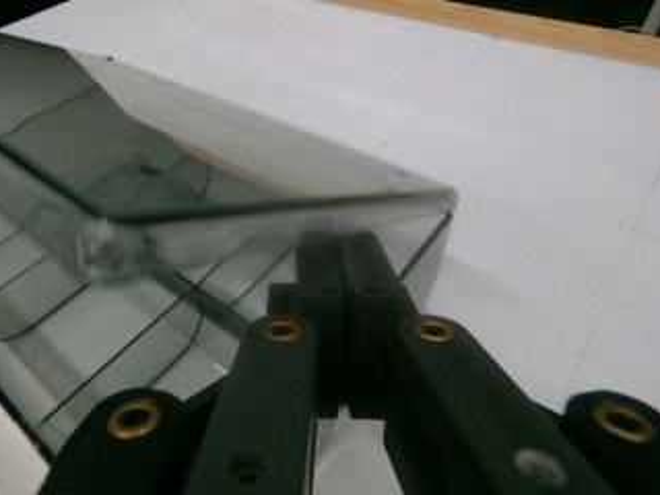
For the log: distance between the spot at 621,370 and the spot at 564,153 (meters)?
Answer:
Approx. 0.121 m
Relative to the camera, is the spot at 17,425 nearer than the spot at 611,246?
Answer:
Yep
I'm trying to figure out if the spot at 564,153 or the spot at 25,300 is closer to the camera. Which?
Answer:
The spot at 25,300
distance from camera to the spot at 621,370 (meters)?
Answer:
Approx. 0.157 m
